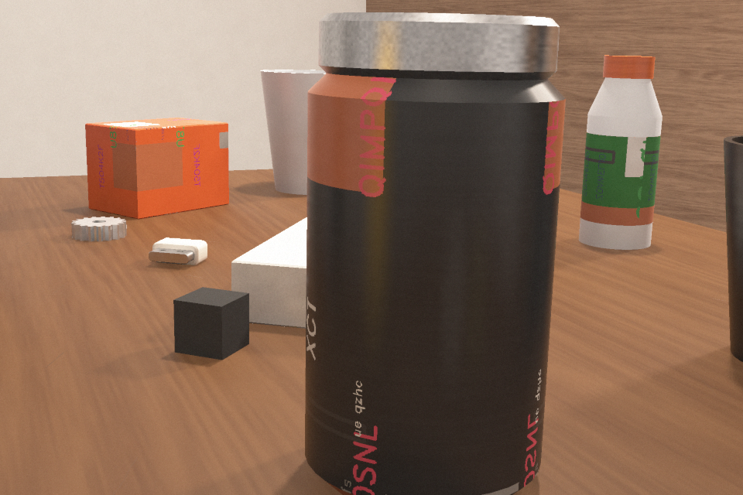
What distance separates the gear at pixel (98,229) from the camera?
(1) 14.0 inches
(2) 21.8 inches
2
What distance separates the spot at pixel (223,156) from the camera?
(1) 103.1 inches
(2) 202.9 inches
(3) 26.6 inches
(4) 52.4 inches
3
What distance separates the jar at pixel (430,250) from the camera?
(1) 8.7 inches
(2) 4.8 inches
1
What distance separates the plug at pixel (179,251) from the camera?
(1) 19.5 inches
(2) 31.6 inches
1
